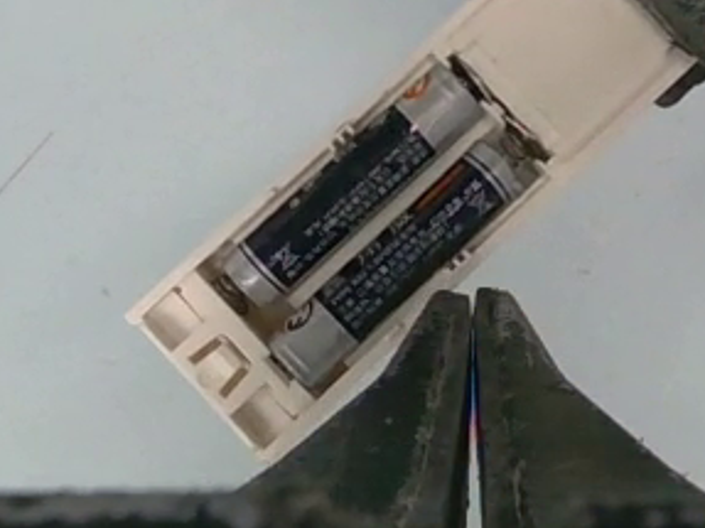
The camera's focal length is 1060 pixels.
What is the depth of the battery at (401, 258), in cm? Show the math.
Actual span ≈ 4.2 cm
Opposite edges: (288, 366), (509, 157)
Span in pixels = √((509 - 288)² + (366 - 157)²) = 304 px
Depth = focal length · actual span / span in pixels = 1060 · 4.2 / 304 = 14.6 cm
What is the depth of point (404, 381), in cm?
10.7
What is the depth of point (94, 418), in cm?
29.9
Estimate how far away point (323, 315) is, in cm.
14.4
